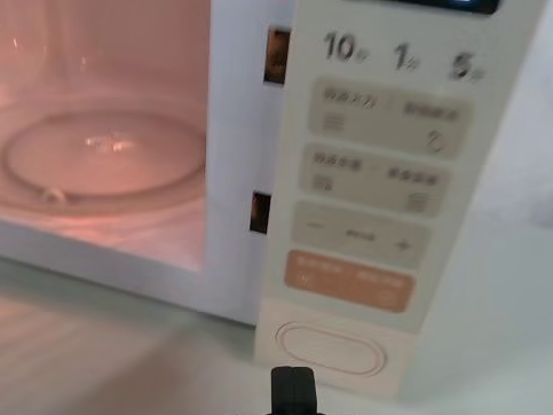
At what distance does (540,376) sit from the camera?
30.5 cm

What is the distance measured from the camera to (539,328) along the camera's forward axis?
13.76 inches

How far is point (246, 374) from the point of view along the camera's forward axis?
0.880 ft

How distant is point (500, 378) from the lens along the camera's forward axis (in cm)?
30.0

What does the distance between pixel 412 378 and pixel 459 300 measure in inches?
4.20

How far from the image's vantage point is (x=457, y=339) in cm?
32.8

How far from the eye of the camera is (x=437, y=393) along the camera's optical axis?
0.927ft

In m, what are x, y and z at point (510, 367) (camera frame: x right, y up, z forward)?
(0.163, -0.111, 0.311)

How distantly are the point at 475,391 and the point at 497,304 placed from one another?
0.11 m

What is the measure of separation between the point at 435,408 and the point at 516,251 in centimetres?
24.0

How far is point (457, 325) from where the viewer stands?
0.34 meters

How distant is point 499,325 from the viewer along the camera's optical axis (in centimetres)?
34.8

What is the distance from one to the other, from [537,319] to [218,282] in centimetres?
27.0

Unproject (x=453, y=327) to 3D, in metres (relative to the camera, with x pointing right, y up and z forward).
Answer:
(0.134, -0.091, 0.339)

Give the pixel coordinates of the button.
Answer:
[328, 349]
